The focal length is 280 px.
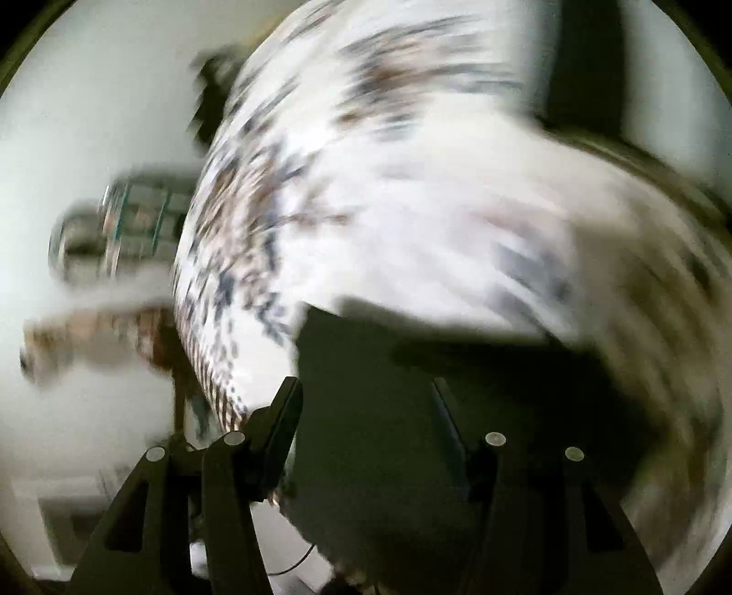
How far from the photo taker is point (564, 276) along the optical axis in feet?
0.25

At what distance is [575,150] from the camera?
6.8 centimetres

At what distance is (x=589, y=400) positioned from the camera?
7.4 cm

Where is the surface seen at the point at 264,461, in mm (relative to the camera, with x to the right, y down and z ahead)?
(-30, 46, 71)

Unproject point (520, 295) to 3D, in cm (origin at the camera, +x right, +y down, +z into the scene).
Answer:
(5.5, -0.4, 8.8)

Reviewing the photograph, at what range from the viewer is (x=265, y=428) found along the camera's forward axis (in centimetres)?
8.3

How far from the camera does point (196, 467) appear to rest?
6.2 cm

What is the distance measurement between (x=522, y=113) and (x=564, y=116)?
1.8cm

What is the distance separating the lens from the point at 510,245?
0.09 metres

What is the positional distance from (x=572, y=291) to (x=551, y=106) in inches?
2.90

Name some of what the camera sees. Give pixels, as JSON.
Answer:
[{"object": "dark cloth", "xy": [375, 412]}]

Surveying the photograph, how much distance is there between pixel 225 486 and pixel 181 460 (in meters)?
0.02

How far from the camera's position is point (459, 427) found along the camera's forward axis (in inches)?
3.39

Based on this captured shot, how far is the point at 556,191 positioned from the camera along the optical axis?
0.246 ft

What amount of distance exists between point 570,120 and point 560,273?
0.205 feet
